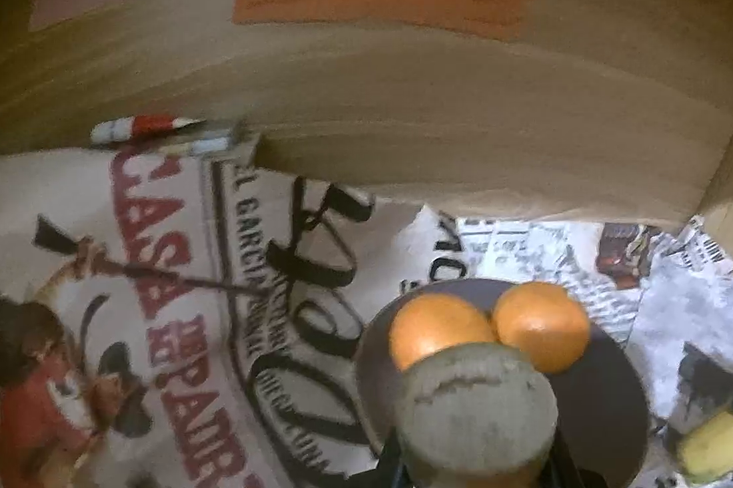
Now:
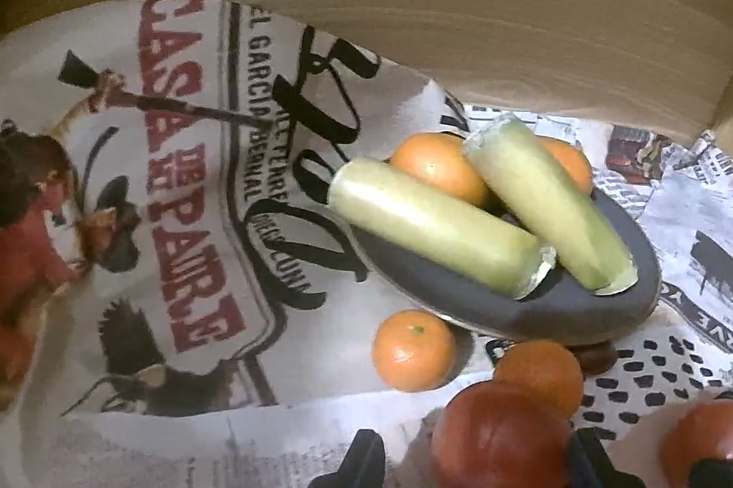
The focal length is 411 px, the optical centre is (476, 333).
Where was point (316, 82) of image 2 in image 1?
[311, 238]
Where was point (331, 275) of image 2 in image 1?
[346, 452]
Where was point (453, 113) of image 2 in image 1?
[447, 236]
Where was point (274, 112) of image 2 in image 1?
[270, 278]
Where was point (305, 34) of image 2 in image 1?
[295, 188]
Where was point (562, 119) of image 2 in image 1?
[554, 224]
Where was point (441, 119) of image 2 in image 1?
[436, 245]
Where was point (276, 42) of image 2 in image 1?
[264, 202]
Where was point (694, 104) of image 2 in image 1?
[682, 193]
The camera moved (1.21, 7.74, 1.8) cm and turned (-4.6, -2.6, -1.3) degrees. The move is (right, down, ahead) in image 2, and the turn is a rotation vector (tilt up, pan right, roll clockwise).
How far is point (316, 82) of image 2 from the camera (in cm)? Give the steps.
Match in image 1: (311, 238)
Lens distortion: too large to triangulate
Depth: about 20.2 cm
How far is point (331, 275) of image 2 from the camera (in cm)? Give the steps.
Match in image 1: (346, 452)
Lens distortion: too large to triangulate
Depth: about 20.5 cm
